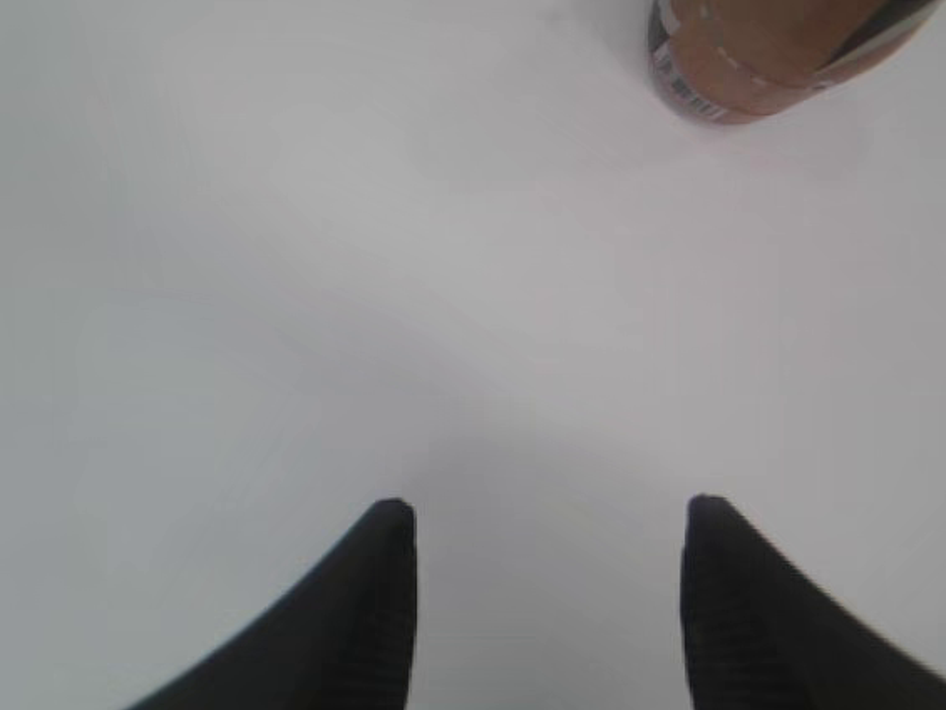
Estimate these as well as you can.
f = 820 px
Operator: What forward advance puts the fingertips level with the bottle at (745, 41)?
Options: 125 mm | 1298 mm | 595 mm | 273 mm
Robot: 125 mm
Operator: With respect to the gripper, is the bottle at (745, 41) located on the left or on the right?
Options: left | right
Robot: right
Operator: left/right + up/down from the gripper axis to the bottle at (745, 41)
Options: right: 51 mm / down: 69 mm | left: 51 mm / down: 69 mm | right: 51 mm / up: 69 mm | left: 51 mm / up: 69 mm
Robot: right: 51 mm / up: 69 mm
